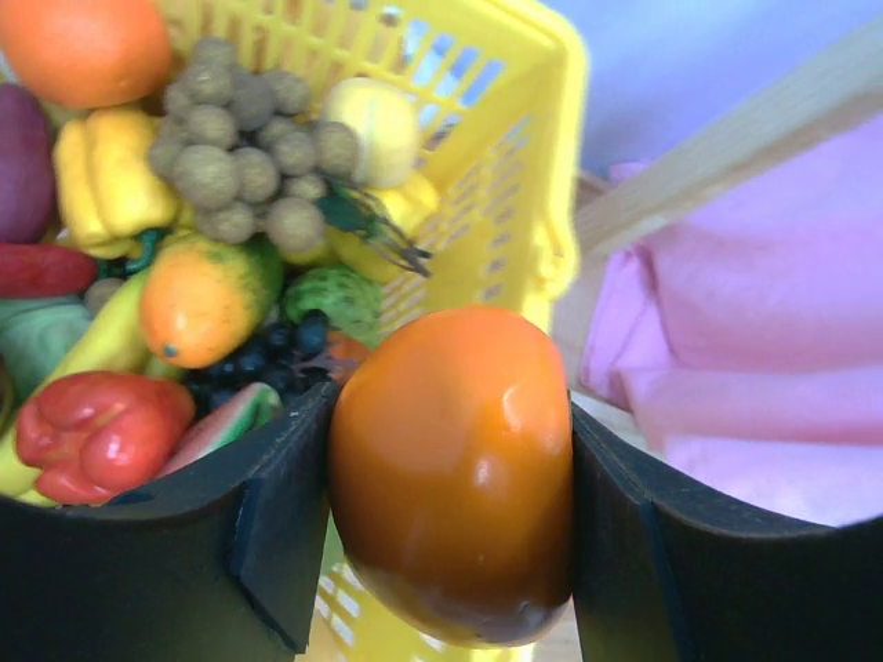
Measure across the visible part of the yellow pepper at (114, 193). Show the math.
Actual size ≈ 8.0 cm
Opposite edges: (91, 113), (134, 257)
Size in pixels = √((134 − 91)² + (257 − 113)²) = 150 px
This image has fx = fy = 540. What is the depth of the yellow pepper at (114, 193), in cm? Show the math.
Distance = focal length × actual size ÷ size in pixels = 540 × 8.0 ÷ 150 = 28.8 cm
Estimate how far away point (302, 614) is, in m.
0.10
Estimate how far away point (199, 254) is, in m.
0.27
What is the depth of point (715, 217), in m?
0.46
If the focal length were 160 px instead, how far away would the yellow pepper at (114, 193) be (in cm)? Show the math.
Distance = focal length × actual size ÷ size in pixels = 160 × 8.0 ÷ 150 = 8.5 cm
